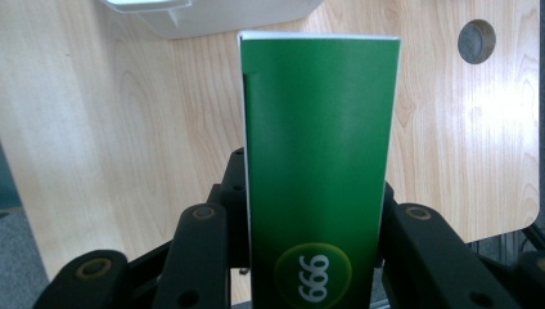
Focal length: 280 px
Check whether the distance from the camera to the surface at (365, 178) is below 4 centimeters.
nope
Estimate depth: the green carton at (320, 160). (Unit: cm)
6.4 centimeters
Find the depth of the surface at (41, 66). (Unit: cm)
25.8 centimeters
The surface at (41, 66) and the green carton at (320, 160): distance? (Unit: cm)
30.9 centimeters
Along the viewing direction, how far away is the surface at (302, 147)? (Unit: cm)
6.3 centimeters
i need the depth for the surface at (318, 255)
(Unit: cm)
7.1 centimeters
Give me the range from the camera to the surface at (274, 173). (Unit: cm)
6.5 centimeters
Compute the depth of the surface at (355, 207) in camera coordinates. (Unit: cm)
6.8 centimeters
